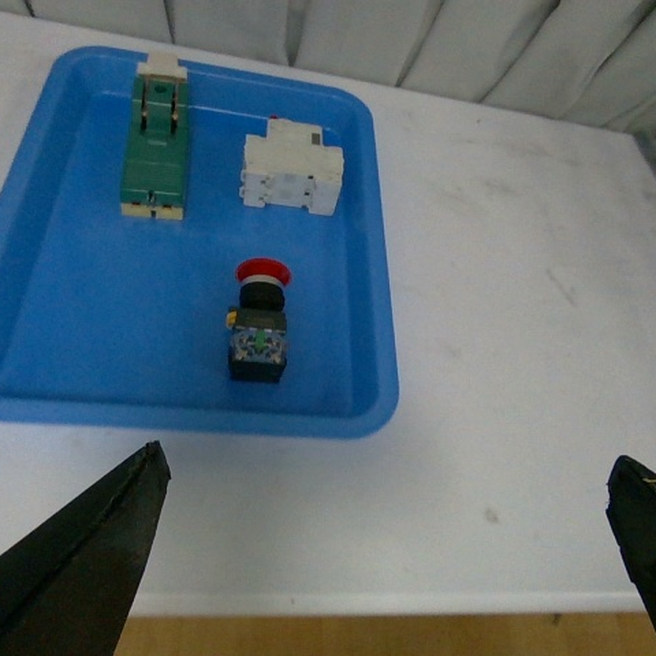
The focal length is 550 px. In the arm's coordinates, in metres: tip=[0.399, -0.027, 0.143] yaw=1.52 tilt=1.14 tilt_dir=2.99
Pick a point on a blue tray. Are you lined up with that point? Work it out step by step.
Blue tray: at (59, 330)
Where the gripper would land if it went straight down: (248, 617)
Gap right in the image: about -0.136 m
Gap up in the image: about 0.158 m
Image right, in the arm's axes = (cos(yaw), sin(yaw)) = (cos(1.52), sin(1.52)) = (0.051, 0.999)
Image up, in the arm's axes = (-sin(yaw), cos(yaw)) = (-0.999, 0.051)
Move = gap right * image right + gap up * image up = -0.136 * (0.051, 0.999) + 0.158 * (-0.999, 0.051) = (-0.165, -0.128) m
Goal = tip + move = (0.399, -0.027) + (-0.165, -0.128) = (0.234, -0.155) m
Length of the move = sqrt((-0.165)^2 + (-0.128)^2) = 0.209 m
Lined up (within 0.02 m)? 0.209 >= 0.02, so no
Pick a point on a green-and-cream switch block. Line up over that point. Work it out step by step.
Green-and-cream switch block: at (156, 144)
Where the gripper would land if it went straight down: (248, 617)
Gap right in the image: about -0.101 m
Gap up in the image: about 0.301 m
Image right, in the arm's axes = (cos(yaw), sin(yaw)) = (cos(1.52), sin(1.52)) = (0.051, 0.999)
Image up, in the arm's axes = (-sin(yaw), cos(yaw)) = (-0.999, 0.051)
Move = gap right * image right + gap up * image up = -0.101 * (0.051, 0.999) + 0.301 * (-0.999, 0.051) = (-0.306, -0.086) m
Goal = tip + move = (0.399, -0.027) + (-0.306, -0.086) = (0.093, -0.113) m
Length of the move = sqrt((-0.306)^2 + (-0.086)^2) = 0.318 m
Lined up to begin with (within 0.02 m)? 0.318 >= 0.02, so no
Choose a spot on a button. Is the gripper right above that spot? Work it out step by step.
Button: at (260, 321)
Where the gripper would land if it went straight down: (248, 617)
Gap right in the image: about -0.012 m (measured in the arm's xy plane; from this camera angle, the point appears right of the landing spot)
Gap up in the image: about 0.162 m
Image right, in the arm's axes = (cos(yaw), sin(yaw)) = (cos(1.52), sin(1.52)) = (0.051, 0.999)
Image up, in the arm's axes = (-sin(yaw), cos(yaw)) = (-0.999, 0.051)
Move = gap right * image right + gap up * image up = -0.012 * (0.051, 0.999) + 0.162 * (-0.999, 0.051) = (-0.162, -0.004) m
Goal = tip + move = (0.399, -0.027) + (-0.162, -0.004) = (0.237, -0.031) m
Length of the move = sqrt((-0.162)^2 + (-0.004)^2) = 0.162 m
Lined up (within 0.02 m)? 0.162 >= 0.02, so no
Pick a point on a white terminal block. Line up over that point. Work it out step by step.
White terminal block: at (291, 170)
Where the gripper would land if it went straight down: (248, 617)
Gap right in the image: about -0.001 m
Gap up in the image: about 0.293 m
Image right, in the arm's axes = (cos(yaw), sin(yaw)) = (cos(1.52), sin(1.52)) = (0.051, 0.999)
Image up, in the arm's axes = (-sin(yaw), cos(yaw)) = (-0.999, 0.051)
Move = gap right * image right + gap up * image up = -0.001 * (0.051, 0.999) + 0.293 * (-0.999, 0.051) = (-0.293, 0.014) m
Goal = tip + move = (0.399, -0.027) + (-0.293, 0.014) = (0.106, -0.013) m
Length of the move = sqrt((-0.293)^2 + 0.014^2) = 0.293 m
Lined up to begin with (within 0.02 m)? 0.293 >= 0.02, so no
